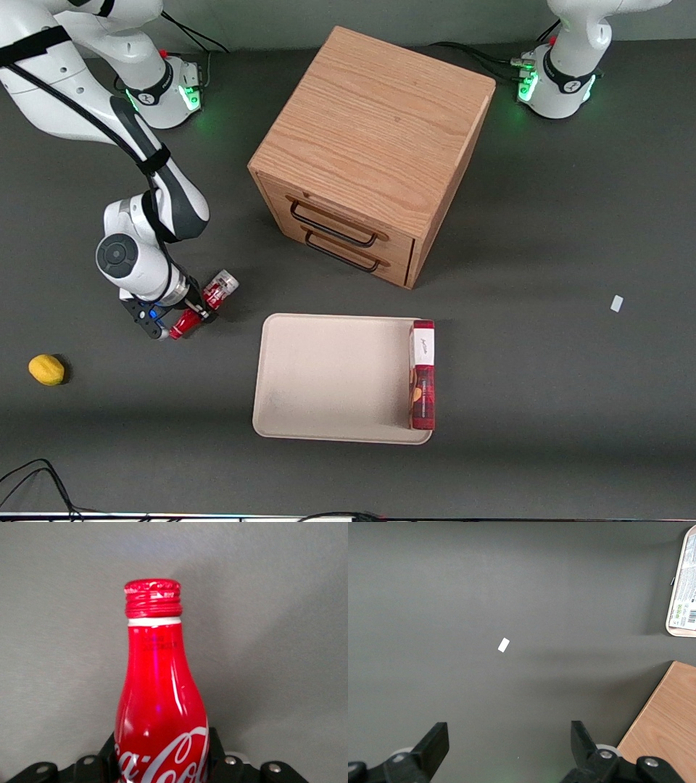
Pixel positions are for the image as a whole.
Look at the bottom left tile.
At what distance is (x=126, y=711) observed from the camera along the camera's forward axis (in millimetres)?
106

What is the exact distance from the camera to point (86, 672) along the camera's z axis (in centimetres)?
16.2

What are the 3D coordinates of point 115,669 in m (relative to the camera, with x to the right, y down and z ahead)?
(-0.039, 0.011, 0.161)

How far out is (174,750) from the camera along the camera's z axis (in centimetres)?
10.0

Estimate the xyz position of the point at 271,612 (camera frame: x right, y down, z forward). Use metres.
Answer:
(0.062, -0.025, 0.151)

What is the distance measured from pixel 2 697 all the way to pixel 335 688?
23.0 cm

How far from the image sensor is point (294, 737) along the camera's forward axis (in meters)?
0.164

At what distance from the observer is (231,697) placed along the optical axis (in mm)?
161

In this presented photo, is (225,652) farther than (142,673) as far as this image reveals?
Yes

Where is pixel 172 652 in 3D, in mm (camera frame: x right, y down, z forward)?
(-1, 0, 105)

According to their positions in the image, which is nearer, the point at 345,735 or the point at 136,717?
the point at 136,717

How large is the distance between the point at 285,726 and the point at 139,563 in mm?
147

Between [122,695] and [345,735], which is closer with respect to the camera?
[122,695]

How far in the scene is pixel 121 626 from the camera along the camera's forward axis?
0.512 feet

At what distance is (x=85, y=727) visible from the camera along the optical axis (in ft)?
0.553

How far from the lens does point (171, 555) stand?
0.148 meters

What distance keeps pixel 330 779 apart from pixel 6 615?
0.253 meters

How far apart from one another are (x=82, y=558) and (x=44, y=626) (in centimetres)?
5.1

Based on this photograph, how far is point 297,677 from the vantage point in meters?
0.158

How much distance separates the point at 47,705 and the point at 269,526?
0.612 feet

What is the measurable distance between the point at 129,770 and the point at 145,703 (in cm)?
3.1
